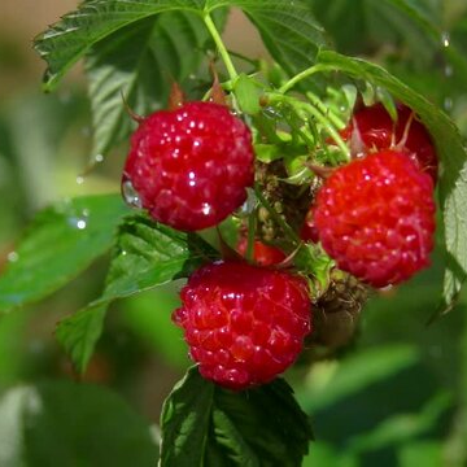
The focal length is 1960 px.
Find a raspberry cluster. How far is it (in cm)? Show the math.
Location: (328, 214)
Endpoints: (149, 214), (435, 209)
Size in pixels = √((435 - 149)² + (214 - 209)²) = 286 px
True size ≈ 3.7 cm
Distance = focal length × true size / size in pixels = 1960 × 3.7 / 286 = 25.4 cm
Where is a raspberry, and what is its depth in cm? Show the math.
Location: (243, 322)
Endpoints: (173, 315), (309, 328)
Size in pixels = √((309 - 173)² + (328 - 315)²) = 137 px
True size ≈ 1.8 cm
Distance = focal length × true size / size in pixels = 1960 × 1.8 / 137 = 25.8 cm
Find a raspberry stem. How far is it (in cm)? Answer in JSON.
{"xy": [219, 46], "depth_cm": 26.8}
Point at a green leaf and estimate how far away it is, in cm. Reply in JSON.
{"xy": [449, 173], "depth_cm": 26.7}
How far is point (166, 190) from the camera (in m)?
0.253
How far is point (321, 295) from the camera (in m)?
0.267
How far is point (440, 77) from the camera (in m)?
0.350
